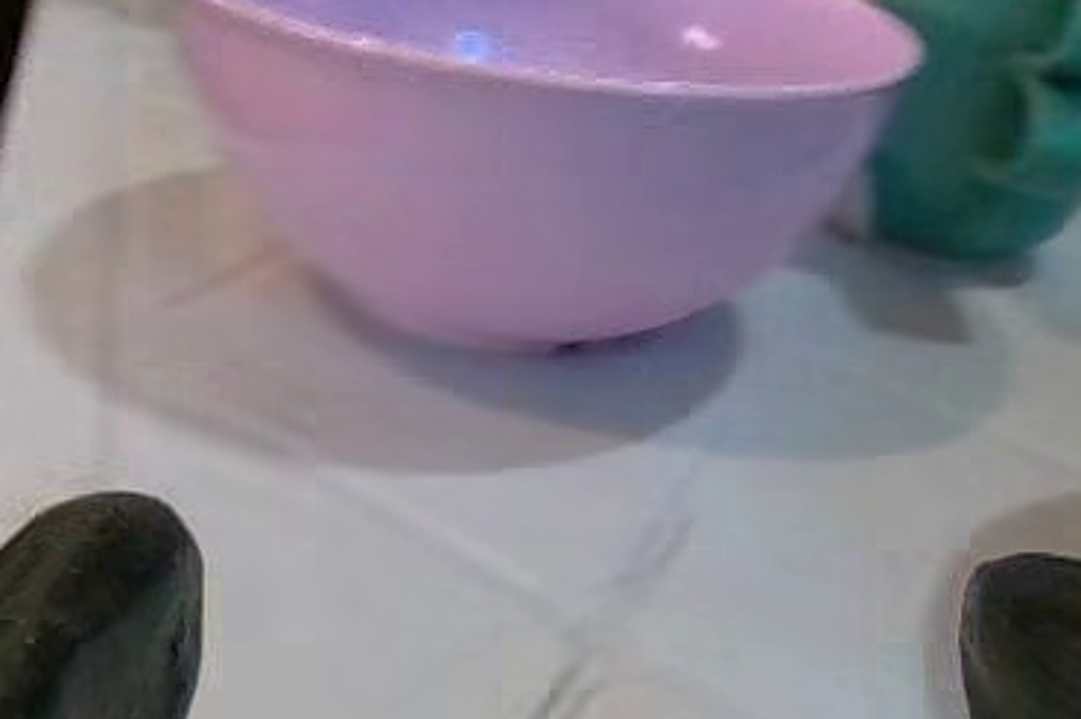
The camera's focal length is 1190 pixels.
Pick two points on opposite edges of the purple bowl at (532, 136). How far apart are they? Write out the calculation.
Physical span: about 11.5 cm
Endpoints: (196, 88), (846, 181)
Span in the image = sqrt((846 - 196)^2 + (181 - 88)^2) = 657 px
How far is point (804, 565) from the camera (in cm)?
19.5
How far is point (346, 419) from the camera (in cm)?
21.4
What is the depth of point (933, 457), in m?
0.227
